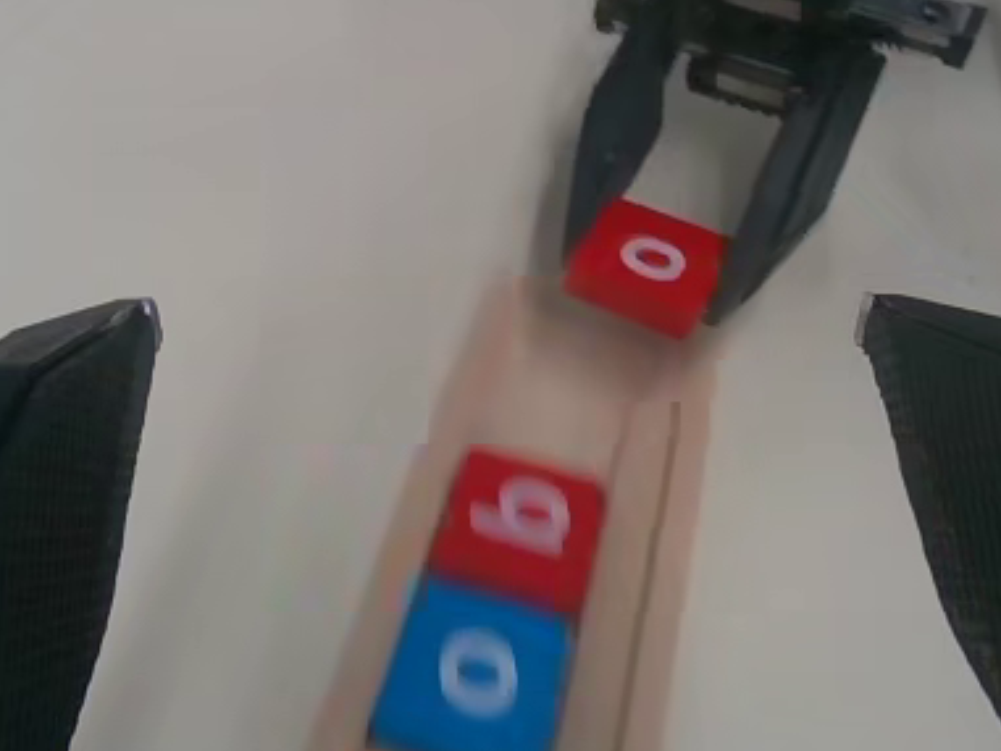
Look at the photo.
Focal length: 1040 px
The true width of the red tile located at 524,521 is 32 millimetres.
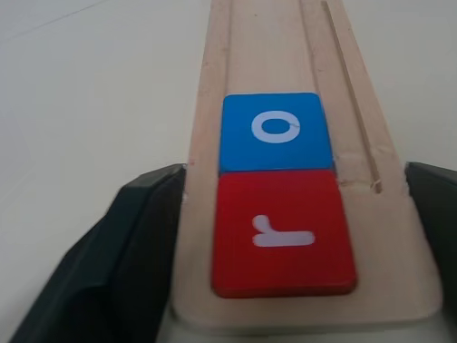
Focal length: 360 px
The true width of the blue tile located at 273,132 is 32 millimetres.
